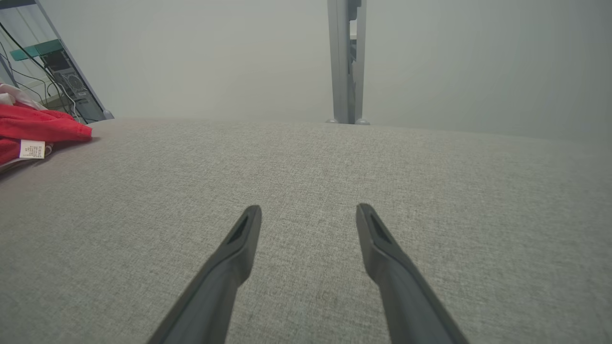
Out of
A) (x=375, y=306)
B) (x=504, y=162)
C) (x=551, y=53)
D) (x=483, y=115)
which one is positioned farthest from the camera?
(x=483, y=115)

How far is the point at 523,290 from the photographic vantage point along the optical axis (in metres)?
0.117

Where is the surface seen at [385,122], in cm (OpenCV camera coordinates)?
(19.5, -17.0, 57.3)

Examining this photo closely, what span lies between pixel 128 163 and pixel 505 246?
1.192 feet

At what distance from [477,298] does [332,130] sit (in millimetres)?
236

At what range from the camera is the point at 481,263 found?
0.432 ft

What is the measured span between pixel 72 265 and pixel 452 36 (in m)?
0.608

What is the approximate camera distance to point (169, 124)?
38.6 centimetres

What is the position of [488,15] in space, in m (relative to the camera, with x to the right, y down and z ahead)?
(0.311, -0.300, 0.379)

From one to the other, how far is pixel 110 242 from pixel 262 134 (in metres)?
0.194

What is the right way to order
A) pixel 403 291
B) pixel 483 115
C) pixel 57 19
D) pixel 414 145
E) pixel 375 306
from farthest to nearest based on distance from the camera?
pixel 57 19
pixel 483 115
pixel 414 145
pixel 375 306
pixel 403 291

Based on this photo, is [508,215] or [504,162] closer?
[508,215]

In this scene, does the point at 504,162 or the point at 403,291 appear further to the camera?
the point at 504,162

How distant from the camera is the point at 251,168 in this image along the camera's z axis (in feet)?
0.769

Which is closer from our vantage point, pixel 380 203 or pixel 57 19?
pixel 380 203

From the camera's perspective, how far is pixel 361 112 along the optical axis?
0.583 m

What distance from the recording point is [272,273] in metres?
0.142

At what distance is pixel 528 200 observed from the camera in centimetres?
16.6

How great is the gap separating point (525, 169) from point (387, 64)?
0.387m

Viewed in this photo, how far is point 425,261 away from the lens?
136 millimetres

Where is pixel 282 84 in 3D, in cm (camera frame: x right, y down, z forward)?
(-5.8, -27.5, 60.2)

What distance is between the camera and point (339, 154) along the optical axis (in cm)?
24.2

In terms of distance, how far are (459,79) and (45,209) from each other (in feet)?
2.150
